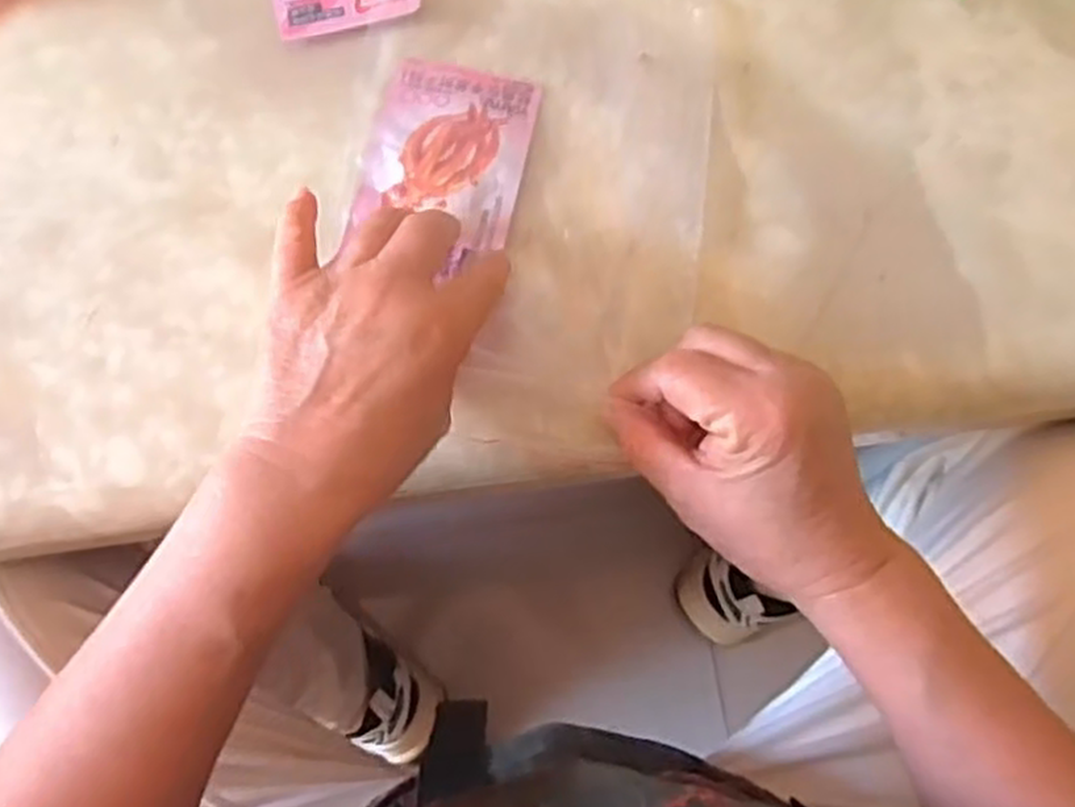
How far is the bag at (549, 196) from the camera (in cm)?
42.5
